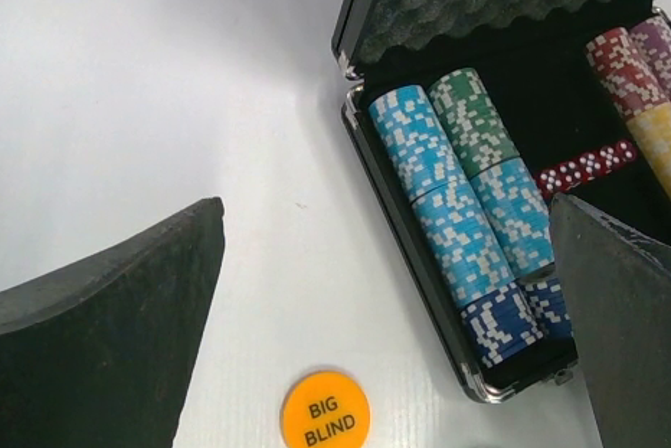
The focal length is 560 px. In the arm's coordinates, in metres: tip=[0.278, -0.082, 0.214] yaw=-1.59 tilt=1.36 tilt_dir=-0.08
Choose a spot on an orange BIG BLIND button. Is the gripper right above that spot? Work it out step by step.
Orange BIG BLIND button: at (324, 411)
Where the gripper would land: (297, 329)
Error right in the image ≈ 0.017 m
Error up in the image ≈ -0.043 m
Image right, in the arm's axes = (cos(yaw), sin(yaw)) = (cos(-1.59), sin(-1.59)) = (-0.019, -1.000)
Image up, in the arm's axes = (-sin(yaw), cos(yaw)) = (1.000, -0.019)
Move = error right × image right + error up × image up = 0.017 × (-0.019, -1.000) + (-0.043) × (1.000, -0.019) = (-0.043, -0.016) m
Target = tip + move = (0.278, -0.082) + (-0.043, -0.016) = (0.235, -0.098) m
Distance to move = √((-0.043)² + (-0.016)²) = 0.046 m
Lined up (within 0.02 m)? 0.046 ≥ 0.02, so no
